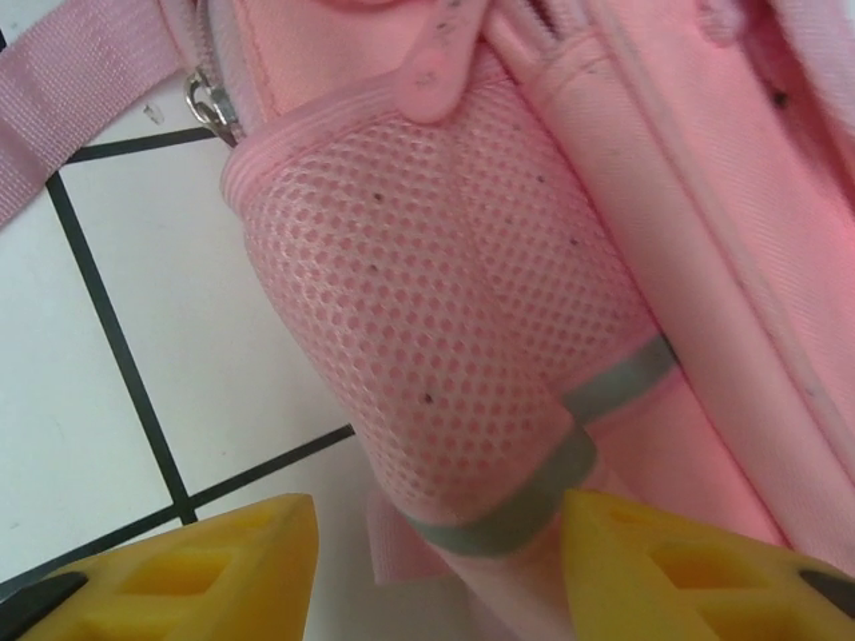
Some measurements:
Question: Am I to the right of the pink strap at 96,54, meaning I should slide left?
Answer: yes

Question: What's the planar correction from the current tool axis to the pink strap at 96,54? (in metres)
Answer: left: 0.093 metres / up: 0.075 metres

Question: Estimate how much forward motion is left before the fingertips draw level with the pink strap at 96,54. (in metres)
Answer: 0.093 metres

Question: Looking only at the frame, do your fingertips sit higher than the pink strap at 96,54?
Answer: no

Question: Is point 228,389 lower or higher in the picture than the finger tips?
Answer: higher

